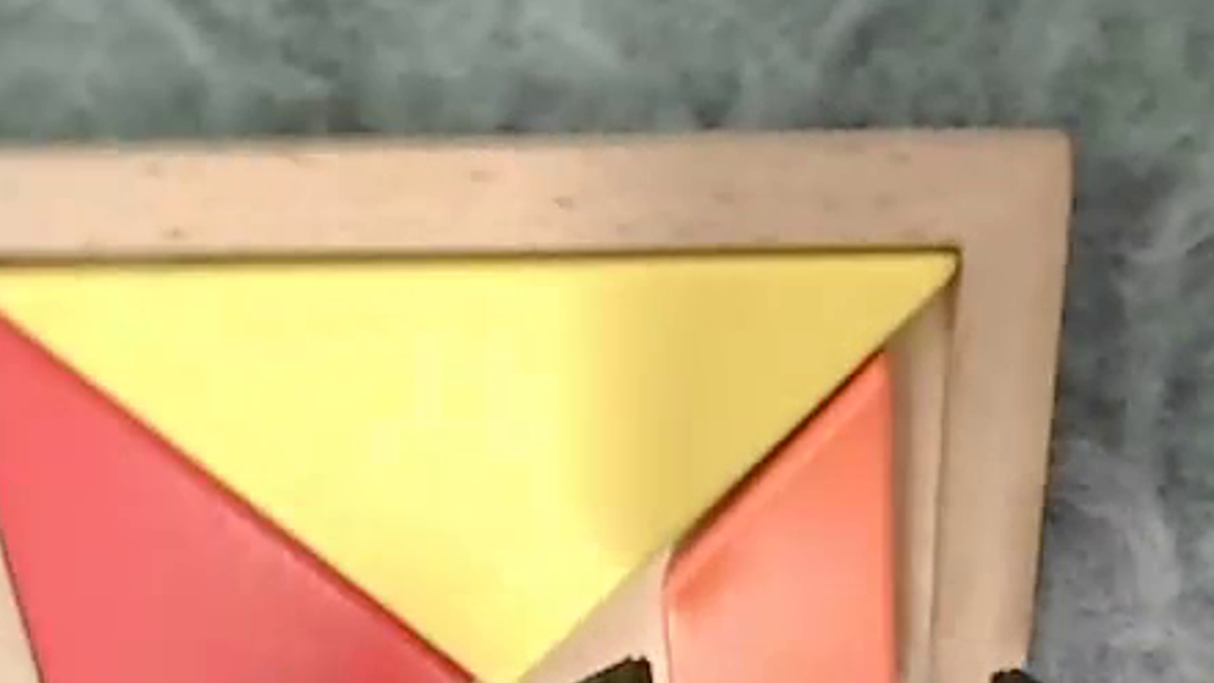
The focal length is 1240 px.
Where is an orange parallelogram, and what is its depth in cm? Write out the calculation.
Location: (791, 604)
Opposite edges: (668, 641), (893, 636)
Size in the image = √((893 - 668)² + (641 - 636)²) = 225 px
Physical size ≈ 2.4 cm
Depth = focal length × physical size / size in the image = 1240 × 2.4 / 225 = 13.2 cm
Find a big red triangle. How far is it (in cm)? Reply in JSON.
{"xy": [161, 676], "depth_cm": 13.6}
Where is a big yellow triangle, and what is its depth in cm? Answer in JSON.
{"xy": [463, 411], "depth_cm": 12.4}
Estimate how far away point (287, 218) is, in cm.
11.8
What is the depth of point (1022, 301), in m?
0.119
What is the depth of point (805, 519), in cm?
12.8
